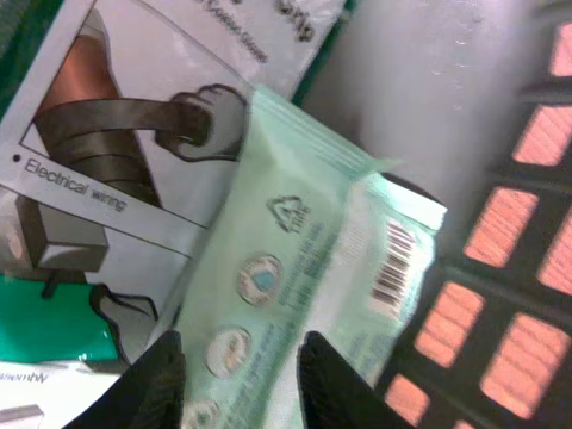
Does the barcode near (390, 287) fall inside the left half of the frame?
No.
To blur out the barcode for privacy, which half of the image can stay sharp, left or right?
Left.
